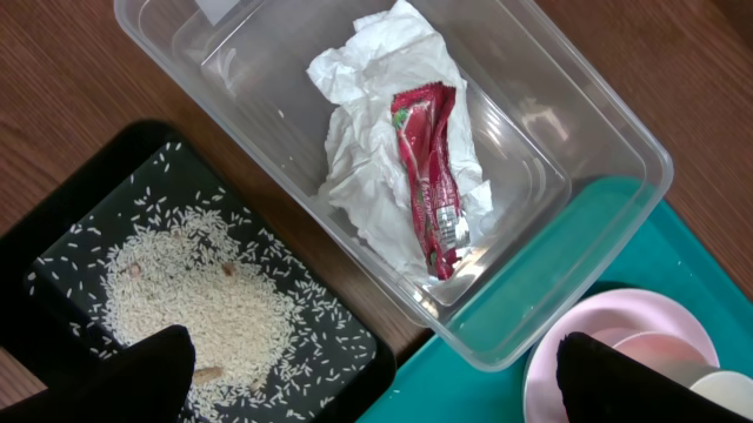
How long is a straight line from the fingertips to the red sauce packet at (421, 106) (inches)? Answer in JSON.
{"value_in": 8.3}
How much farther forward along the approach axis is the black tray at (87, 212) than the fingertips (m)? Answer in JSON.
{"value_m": 0.196}
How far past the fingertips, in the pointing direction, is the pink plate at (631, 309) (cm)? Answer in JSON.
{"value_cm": 19.9}
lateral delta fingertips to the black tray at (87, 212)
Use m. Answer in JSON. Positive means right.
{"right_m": -0.229}
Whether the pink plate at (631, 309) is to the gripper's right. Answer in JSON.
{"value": true}
